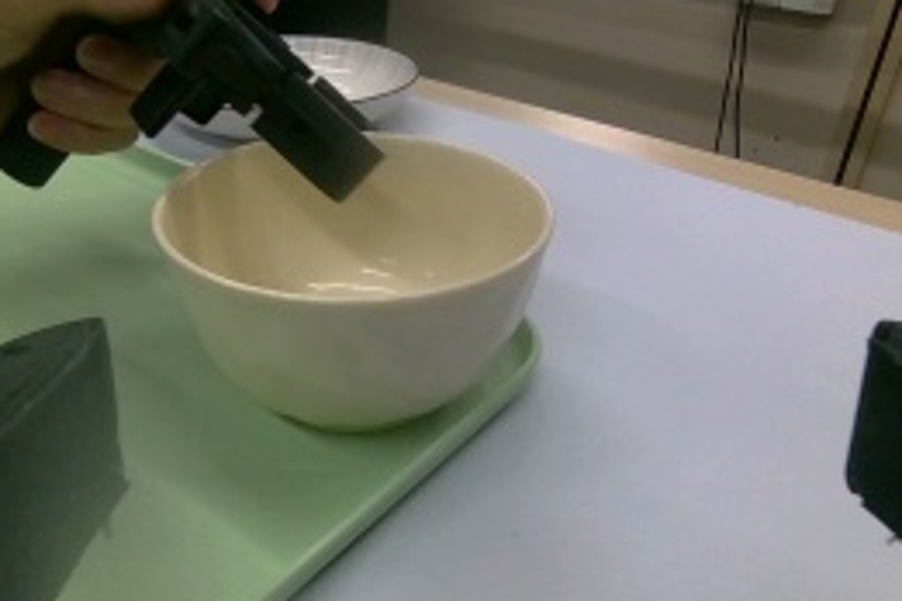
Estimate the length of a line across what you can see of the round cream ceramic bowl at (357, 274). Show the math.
True size ≈ 9.9 cm
Opposite edges: (183, 297), (538, 266)
Size in the image = √((538 − 183)² + (297 − 266)²) = 356 px
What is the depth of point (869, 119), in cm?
133.8
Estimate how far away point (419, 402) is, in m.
0.22
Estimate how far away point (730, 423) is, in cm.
24.8
